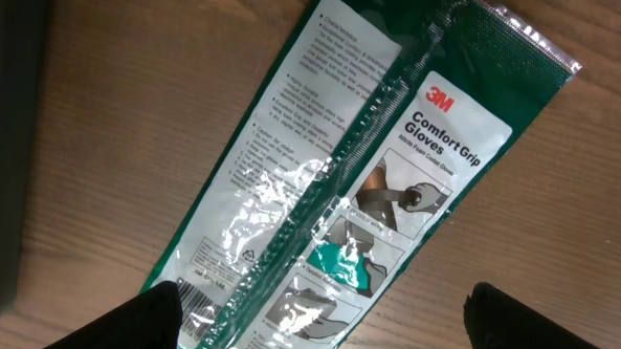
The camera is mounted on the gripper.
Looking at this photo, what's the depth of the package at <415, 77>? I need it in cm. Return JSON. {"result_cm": 18.9}
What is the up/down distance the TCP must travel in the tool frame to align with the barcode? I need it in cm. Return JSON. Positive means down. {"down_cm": 11.6}
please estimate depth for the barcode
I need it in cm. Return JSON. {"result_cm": 24.1}
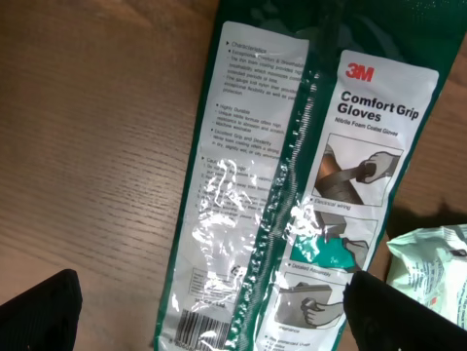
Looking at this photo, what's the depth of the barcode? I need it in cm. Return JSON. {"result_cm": 22.8}
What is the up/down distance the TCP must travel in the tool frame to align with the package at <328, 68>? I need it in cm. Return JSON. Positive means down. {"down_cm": -4.8}
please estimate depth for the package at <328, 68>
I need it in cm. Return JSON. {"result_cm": 17.7}
